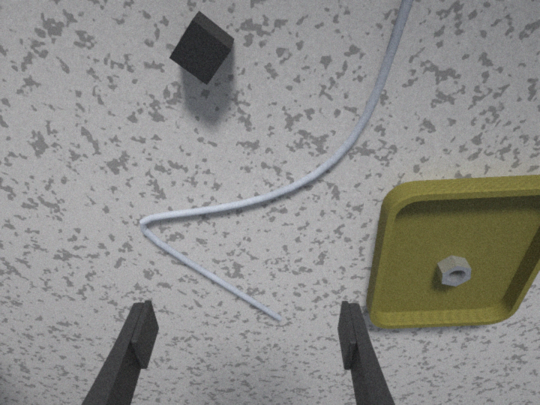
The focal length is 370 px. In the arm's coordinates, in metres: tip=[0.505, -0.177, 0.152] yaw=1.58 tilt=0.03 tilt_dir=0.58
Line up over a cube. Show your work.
Cube: at (202, 48)
Where the gripper would land: (256, 126)
Offset right in the image ~ -0.028 m
Offset up in the image ~ 0.061 m
Image right, in the arm's axes = (cos(yaw), sin(yaw)) = (cos(1.58), sin(1.58)) = (-0.009, 1.000)
Image up, in the arm's axes = (-sin(yaw), cos(yaw)) = (-1.000, -0.009)
Move = offset right * image right + offset up * image up = -0.028 * (-0.009, 1.000) + 0.061 * (-1.000, -0.009) = (-0.061, -0.029) m
Goal = tip + move = (0.505, -0.177) + (-0.061, -0.029) = (0.444, -0.206) m
Distance to move = sqrt((-0.061)**2 + (-0.029)**2) = 0.068 m
Lined up already (within 0.02 m)? 0.068 >= 0.02, so no
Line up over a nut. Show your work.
Nut: at (453, 265)
Where the gripper would land: (256, 126)
Offset right in the image ~ 0.179 m
Offset up in the image ~ -0.133 m
Image right, in the arm's axes = (cos(yaw), sin(yaw)) = (cos(1.58), sin(1.58)) = (-0.009, 1.000)
Image up, in the arm's axes = (-sin(yaw), cos(yaw)) = (-1.000, -0.009)
Move = offset right * image right + offset up * image up = 0.179 * (-0.009, 1.000) + (-0.133) * (-1.000, -0.009) = (0.131, 0.180) m
Goal = tip + move = (0.505, -0.177) + (0.131, 0.180) = (0.636, 0.003) m
Distance to move = sqrt(0.131**2 + 0.180**2) = 0.223 m
Lined up already (within 0.02 m)? 0.223 >= 0.02, so no
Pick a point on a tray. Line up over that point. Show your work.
Tray: at (459, 232)
Where the gripper would land: (256, 126)
Offset right in the image ~ 0.180 m
Offset up in the image ~ -0.103 m
Image right, in the arm's axes = (cos(yaw), sin(yaw)) = (cos(1.58), sin(1.58)) = (-0.009, 1.000)
Image up, in the arm's axes = (-sin(yaw), cos(yaw)) = (-1.000, -0.009)
Move = offset right * image right + offset up * image up = 0.180 * (-0.009, 1.000) + (-0.103) * (-1.000, -0.009) = (0.101, 0.181) m
Goal = tip + move = (0.505, -0.177) + (0.101, 0.181) = (0.606, 0.004) m
Distance to move = sqrt(0.101**2 + 0.181**2) = 0.207 m
Lined up already (within 0.02 m)? 0.207 >= 0.02, so no
